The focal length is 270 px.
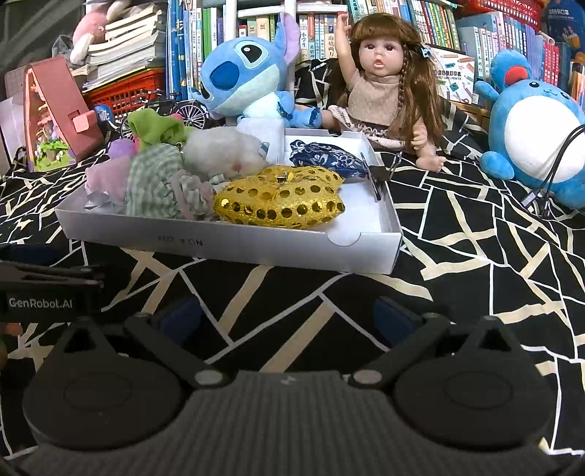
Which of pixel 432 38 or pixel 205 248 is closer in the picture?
pixel 205 248

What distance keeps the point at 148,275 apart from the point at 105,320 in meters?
0.047

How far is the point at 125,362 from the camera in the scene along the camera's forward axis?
0.178 ft

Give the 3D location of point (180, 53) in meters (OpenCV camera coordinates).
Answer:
(-0.207, -0.345, 0.410)

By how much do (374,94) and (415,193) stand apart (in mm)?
178

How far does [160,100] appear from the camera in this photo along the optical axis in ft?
1.436

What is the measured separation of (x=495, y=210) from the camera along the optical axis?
23.9 cm

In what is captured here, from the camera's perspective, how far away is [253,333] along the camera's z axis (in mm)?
140

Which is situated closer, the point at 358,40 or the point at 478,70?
the point at 358,40

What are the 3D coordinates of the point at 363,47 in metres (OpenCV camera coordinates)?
(0.105, -0.261, 0.307)

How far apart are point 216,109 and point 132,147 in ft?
0.599

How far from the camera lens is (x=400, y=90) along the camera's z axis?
33.0 centimetres

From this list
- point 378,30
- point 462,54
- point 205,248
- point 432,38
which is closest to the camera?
point 205,248

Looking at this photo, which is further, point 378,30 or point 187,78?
point 187,78

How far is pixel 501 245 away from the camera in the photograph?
0.640 ft

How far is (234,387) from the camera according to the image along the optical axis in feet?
0.171

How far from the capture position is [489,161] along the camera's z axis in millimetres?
316

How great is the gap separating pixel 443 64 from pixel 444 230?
14.34 inches

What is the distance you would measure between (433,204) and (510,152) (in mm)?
203

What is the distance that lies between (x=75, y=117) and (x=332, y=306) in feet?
1.952

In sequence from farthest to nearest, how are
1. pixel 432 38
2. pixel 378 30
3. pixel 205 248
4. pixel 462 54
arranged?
pixel 432 38, pixel 462 54, pixel 378 30, pixel 205 248

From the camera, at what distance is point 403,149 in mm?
364

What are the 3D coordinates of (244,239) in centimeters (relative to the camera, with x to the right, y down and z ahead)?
(-2.7, 0.4, 16.9)
